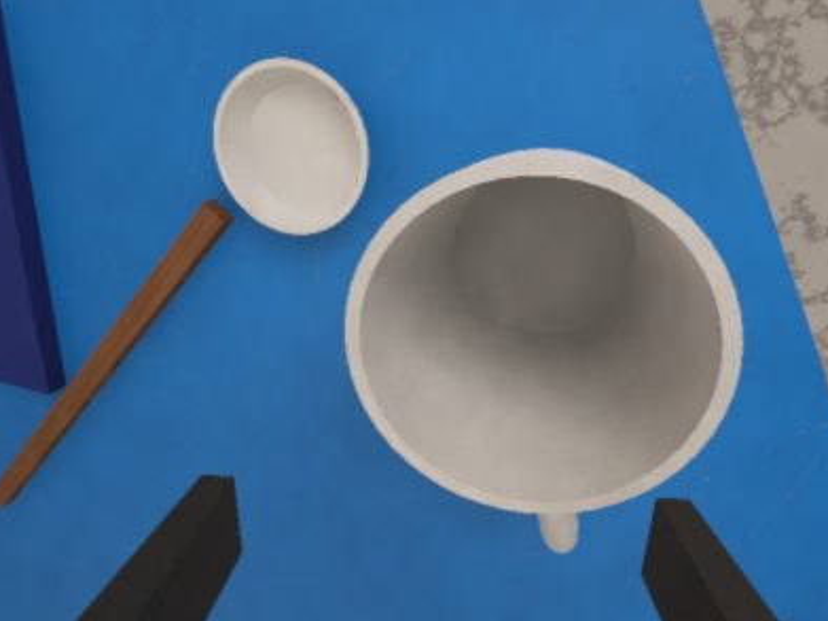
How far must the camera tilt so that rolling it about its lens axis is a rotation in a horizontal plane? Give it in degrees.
26

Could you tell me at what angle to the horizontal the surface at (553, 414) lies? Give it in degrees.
88

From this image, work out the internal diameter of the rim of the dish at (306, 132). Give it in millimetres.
59

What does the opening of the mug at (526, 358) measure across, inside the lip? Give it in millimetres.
78

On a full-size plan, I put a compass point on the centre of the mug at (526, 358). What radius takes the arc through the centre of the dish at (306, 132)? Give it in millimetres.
105

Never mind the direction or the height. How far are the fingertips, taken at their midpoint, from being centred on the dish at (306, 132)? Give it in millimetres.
106

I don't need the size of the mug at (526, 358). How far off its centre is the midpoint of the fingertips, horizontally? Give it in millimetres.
30

